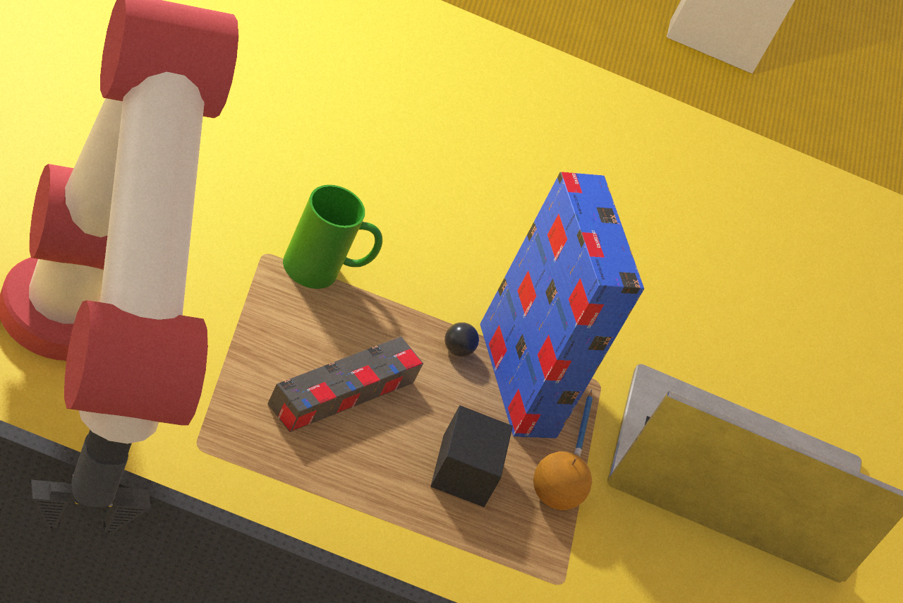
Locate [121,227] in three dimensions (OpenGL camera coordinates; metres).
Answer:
(-0.321, 0.072, -2.434)

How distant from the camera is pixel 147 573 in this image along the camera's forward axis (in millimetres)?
2664

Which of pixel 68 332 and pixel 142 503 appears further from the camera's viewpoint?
pixel 68 332

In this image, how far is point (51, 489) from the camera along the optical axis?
252.5cm

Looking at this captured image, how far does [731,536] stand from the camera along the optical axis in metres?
3.059

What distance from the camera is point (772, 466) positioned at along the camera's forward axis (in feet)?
9.638

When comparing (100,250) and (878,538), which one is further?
(878,538)

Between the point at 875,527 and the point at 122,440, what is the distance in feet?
3.252

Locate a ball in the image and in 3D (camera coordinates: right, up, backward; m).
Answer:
(461, 339), at (0.013, -0.046, -3.081)

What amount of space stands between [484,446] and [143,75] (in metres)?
0.699

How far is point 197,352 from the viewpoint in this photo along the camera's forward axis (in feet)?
7.860

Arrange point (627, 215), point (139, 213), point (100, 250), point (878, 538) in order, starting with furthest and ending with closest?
1. point (627, 215)
2. point (878, 538)
3. point (100, 250)
4. point (139, 213)

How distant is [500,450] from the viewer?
2.946 metres

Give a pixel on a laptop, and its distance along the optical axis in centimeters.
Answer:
(749, 476), 296.4 centimeters

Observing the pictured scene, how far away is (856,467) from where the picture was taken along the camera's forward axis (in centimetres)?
320.5

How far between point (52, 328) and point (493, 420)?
53.0 cm

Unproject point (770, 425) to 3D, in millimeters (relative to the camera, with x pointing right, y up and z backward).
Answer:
(409, -159, -3204)

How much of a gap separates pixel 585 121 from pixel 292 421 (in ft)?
2.621

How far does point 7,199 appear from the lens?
3.028 metres
